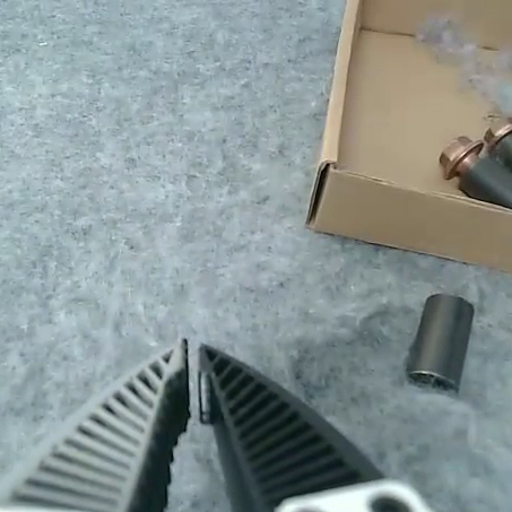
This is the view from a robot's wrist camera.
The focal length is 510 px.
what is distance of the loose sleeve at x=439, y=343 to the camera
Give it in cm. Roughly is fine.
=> ~18 centimeters
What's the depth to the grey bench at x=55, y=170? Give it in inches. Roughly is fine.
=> ~9 inches
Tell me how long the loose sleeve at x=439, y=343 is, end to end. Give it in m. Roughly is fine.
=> ~0.03 meters
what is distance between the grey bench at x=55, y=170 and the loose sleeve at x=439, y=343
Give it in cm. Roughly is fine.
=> ~17 centimeters
